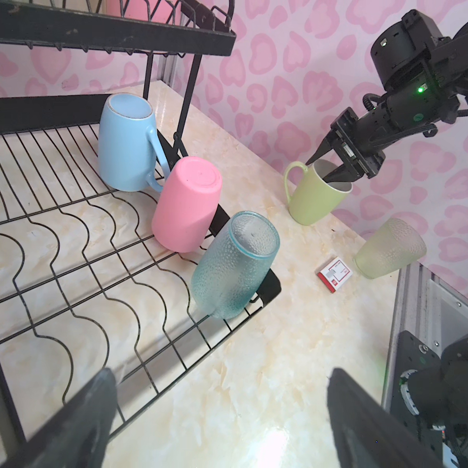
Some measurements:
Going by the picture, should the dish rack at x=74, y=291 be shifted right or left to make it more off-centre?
left
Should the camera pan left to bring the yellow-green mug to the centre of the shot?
no
